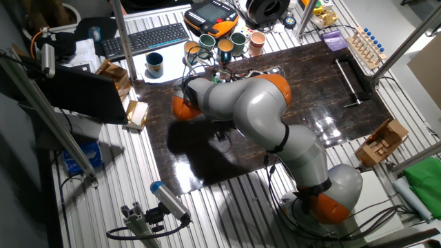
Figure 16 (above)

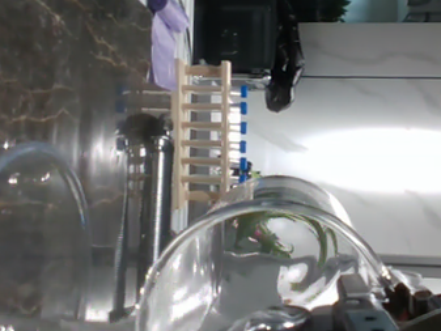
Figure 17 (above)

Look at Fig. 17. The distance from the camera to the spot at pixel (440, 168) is 389 cm.
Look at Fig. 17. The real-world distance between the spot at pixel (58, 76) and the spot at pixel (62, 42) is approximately 3 cm.
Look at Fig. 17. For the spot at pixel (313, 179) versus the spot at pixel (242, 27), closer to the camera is the spot at pixel (242, 27).
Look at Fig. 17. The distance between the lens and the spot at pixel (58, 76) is 51 cm.
